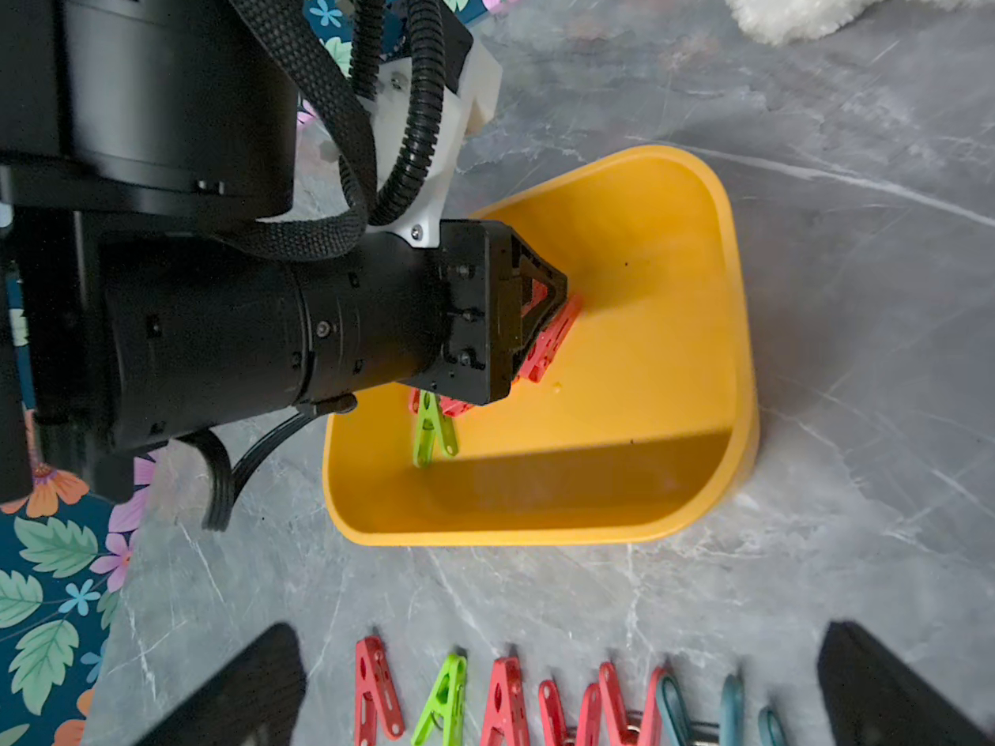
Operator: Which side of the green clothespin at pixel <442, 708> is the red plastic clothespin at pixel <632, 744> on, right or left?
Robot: right
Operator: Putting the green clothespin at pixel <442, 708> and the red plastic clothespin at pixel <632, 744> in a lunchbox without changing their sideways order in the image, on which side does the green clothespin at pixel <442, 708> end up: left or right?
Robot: left
